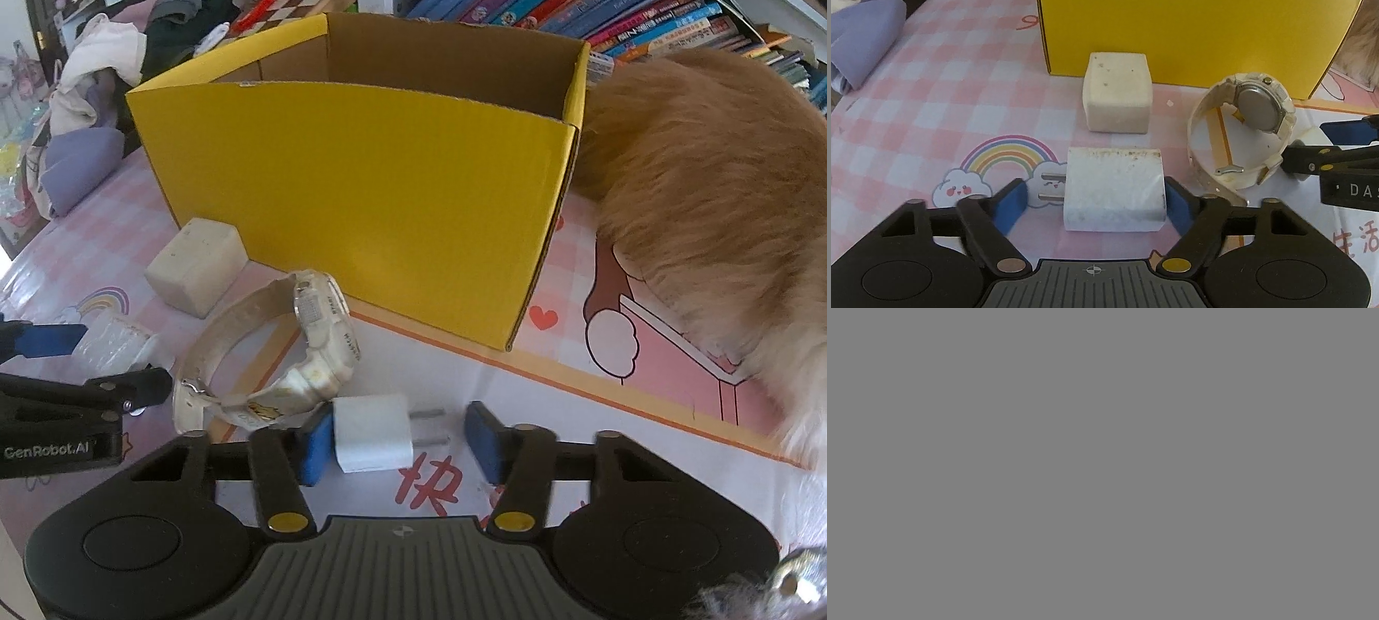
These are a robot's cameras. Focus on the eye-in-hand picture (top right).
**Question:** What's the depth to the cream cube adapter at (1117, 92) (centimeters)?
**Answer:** 17.7 cm

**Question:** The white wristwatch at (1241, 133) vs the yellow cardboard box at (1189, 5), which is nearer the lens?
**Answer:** the yellow cardboard box

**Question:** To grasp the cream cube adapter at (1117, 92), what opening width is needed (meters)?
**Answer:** 0.045 m

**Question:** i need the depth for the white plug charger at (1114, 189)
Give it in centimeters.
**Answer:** 13.4 cm

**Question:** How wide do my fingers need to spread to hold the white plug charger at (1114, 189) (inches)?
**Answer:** 1.9 in

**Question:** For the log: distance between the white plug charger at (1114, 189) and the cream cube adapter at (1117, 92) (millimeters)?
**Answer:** 67 mm

